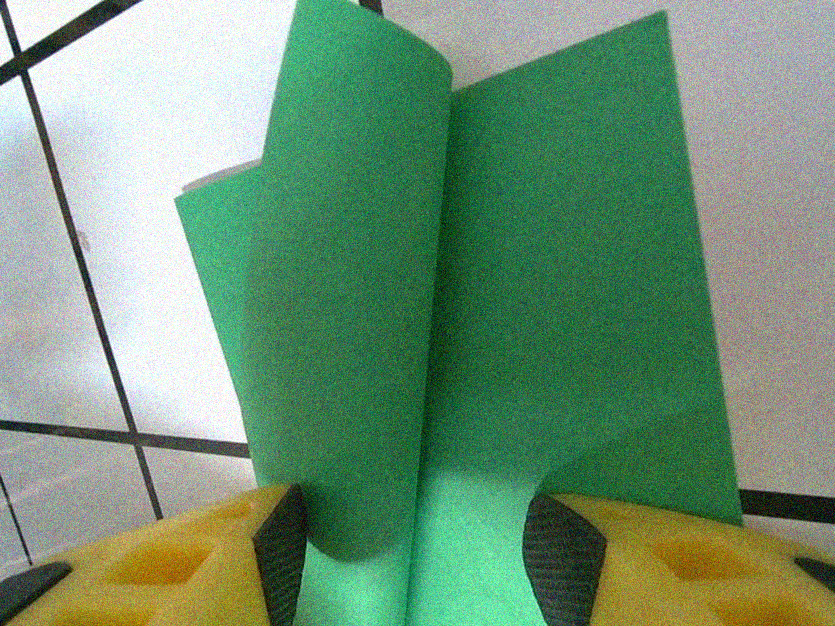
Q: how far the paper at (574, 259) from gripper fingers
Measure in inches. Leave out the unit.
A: 2
